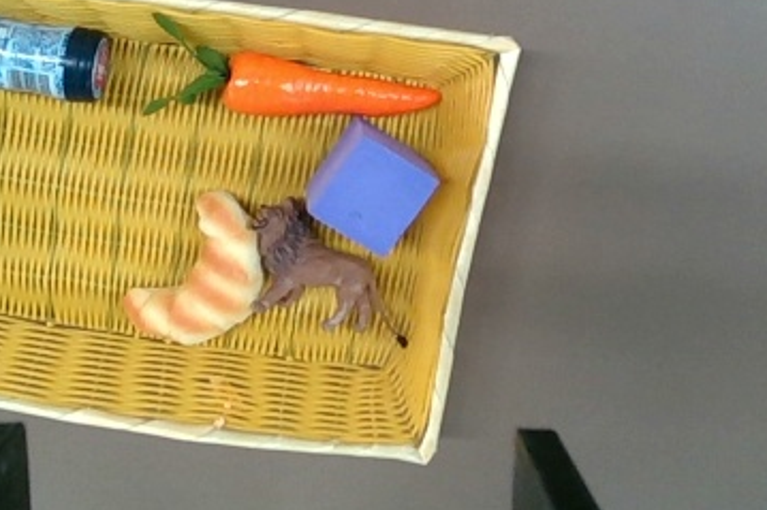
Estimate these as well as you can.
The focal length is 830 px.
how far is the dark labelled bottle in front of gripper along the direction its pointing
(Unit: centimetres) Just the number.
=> 36.6
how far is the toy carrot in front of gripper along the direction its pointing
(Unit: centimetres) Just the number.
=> 38.6
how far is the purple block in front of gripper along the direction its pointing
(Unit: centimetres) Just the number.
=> 36.8
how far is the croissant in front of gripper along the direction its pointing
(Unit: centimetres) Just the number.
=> 40.4
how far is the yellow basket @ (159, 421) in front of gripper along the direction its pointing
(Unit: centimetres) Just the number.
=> 38.1
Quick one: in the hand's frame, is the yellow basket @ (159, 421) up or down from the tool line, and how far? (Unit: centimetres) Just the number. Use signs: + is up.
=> -17.3
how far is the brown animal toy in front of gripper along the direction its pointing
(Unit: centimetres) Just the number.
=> 40.4
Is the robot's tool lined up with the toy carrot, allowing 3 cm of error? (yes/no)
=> no
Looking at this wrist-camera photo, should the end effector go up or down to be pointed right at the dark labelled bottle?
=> up
